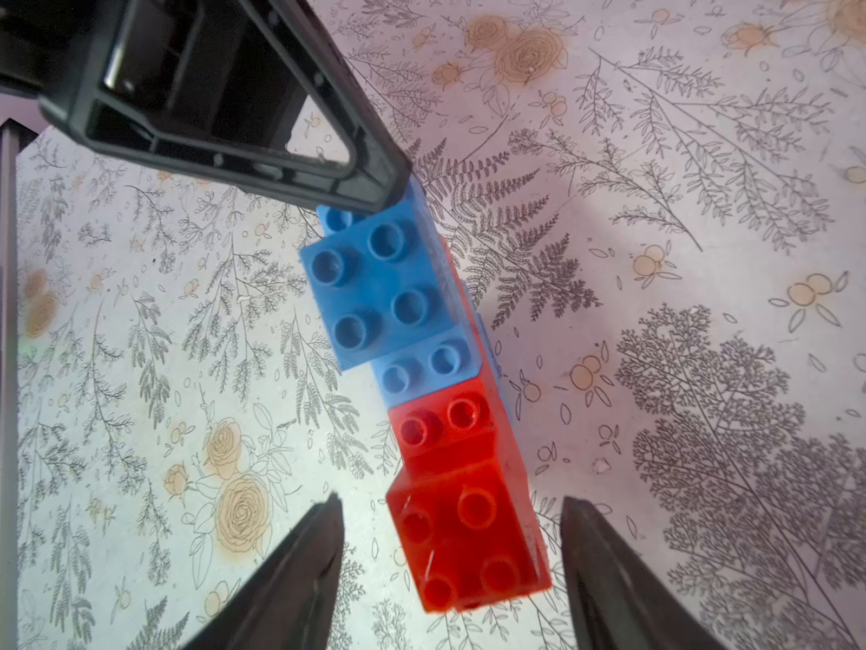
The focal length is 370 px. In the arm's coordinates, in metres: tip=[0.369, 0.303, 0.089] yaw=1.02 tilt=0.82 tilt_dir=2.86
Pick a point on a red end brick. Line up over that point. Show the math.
Red end brick: pixel (464, 540)
Going straight down, the gripper lands at: (467, 530)
Gap right in the image ≈ 0.001 m
Gap up in the image ≈ -0.001 m
Image right, in the arm's axes = (cos(yaw), sin(yaw)) = (cos(1.02), sin(1.02)) = (0.523, 0.852)
Image up, in the arm's axes = (-sin(yaw), cos(yaw)) = (-0.852, 0.523)
Move = gap right * image right + gap up * image up = 0.001 * (0.523, 0.852) + (-0.001) * (-0.852, 0.523) = (0.001, 0.000) m
Target = tip + move = (0.369, 0.303) + (0.001, 0.000) = (0.370, 0.303) m
Distance to move = sqrt(0.001^2 + 0.000^2) = 0.001 m
Lined up to begin with (within 0.02 m)? 0.001 < 0.02, so yes
